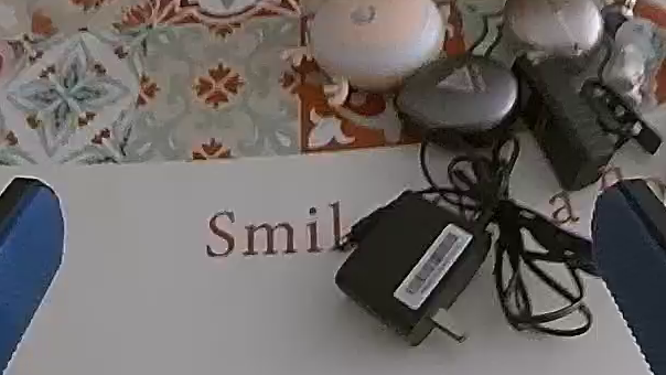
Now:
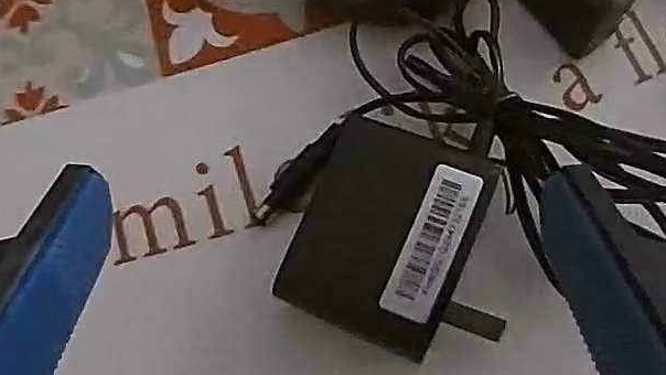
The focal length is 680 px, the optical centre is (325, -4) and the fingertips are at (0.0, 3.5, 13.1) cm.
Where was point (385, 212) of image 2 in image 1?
[408, 244]
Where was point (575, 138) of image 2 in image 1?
[541, 233]
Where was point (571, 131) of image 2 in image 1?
[540, 228]
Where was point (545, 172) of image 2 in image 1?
[517, 247]
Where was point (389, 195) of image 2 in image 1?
[413, 235]
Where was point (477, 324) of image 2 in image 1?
[452, 327]
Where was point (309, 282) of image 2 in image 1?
[356, 279]
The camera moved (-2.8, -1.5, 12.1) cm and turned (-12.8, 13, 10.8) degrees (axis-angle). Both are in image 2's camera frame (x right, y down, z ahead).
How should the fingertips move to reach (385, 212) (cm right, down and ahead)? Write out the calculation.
In image 1: (408, 244)
Lens distortion: significant, but it mostly cancels in the depth
Corrected for the turn = (408, 244) rotated by (12.8, -13, -10.8) degrees = (282, 77)
Parallax in y = 77 - 212 = -135 px
Pixels from centre = 77 - (-4) = 81 px
Depth = (focal length · move down - pixels from centre · move ahead) / parallax = (680 · (-1.5) - 81 · 12.1) / (-135) = (-1020 - 980.1) / (-135) = -2000.1 / (-135) = 14.8 cm
Right of the camera ≈ 1.4 cm
Down from the camera ≈ 4.9 cm
Offset = (right, down, depth) - fingertips = (1.4, 4.9, 14.8) - (0.0, 3.5, 13.1) = (1.4, 1.4, 1.7) cm
Between the fingers? maybe
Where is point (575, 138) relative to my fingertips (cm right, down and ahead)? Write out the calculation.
In image 1: (541, 233)
Lens distortion: too large to triangulate
Depth ≈ 17.0 cm
Right of the camera ≈ 6.7 cm
Down from the camera ≈ 3.8 cm
Offset = (right, down, depth) - fingertips = (6.7, 3.8, 17.0) - (0.0, 3.5, 13.1) = (6.7, 0.3, 3.9) cm
Between the fingers? no
